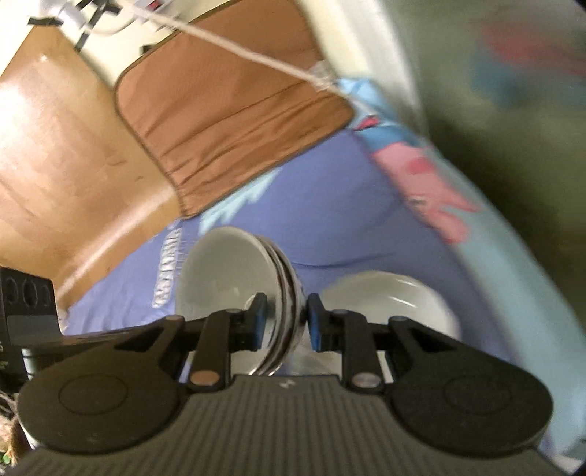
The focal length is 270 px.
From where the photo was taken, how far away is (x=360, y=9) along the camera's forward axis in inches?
13.54

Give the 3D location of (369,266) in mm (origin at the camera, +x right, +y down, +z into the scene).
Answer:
(76, 30, 237)

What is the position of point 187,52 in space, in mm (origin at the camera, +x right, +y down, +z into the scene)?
(-166, -308, 367)

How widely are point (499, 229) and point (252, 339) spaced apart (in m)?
0.232

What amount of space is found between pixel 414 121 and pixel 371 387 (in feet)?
1.909

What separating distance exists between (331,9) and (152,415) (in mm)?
569

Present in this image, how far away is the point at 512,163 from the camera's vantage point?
27.9 cm

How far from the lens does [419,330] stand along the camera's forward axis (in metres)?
0.076

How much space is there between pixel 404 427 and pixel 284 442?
0.077 ft

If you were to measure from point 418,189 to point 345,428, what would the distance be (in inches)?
10.34

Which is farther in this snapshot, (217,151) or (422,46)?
(217,151)

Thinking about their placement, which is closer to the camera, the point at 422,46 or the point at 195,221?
the point at 422,46

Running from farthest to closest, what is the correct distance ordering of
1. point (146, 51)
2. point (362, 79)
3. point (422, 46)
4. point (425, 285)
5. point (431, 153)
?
point (362, 79), point (146, 51), point (422, 46), point (431, 153), point (425, 285)

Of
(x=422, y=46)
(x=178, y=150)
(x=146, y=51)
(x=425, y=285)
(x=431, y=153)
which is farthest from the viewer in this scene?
(x=178, y=150)

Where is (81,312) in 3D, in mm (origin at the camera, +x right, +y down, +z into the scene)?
(-557, 217, 566)

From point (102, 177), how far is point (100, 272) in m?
0.286

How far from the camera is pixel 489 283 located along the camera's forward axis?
166 millimetres

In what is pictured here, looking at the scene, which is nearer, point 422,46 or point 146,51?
point 422,46

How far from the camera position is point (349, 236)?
268 mm

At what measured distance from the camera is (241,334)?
8.7 cm

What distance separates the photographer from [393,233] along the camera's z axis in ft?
0.796

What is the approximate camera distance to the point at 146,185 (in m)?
0.543

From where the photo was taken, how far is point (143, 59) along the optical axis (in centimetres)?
36.0
